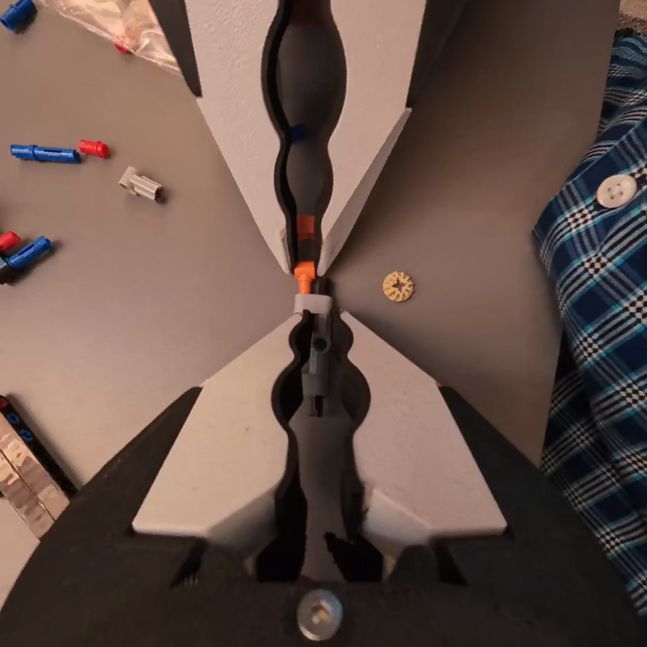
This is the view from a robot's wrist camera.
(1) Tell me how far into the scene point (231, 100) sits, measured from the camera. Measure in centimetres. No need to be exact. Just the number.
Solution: 11
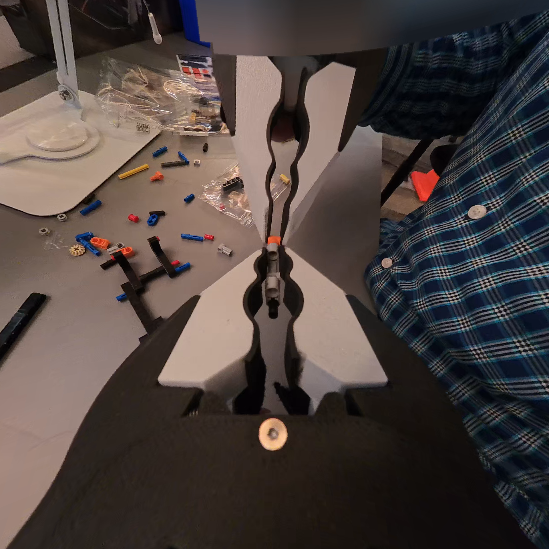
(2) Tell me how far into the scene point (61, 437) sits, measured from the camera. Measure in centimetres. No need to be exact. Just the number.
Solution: 16
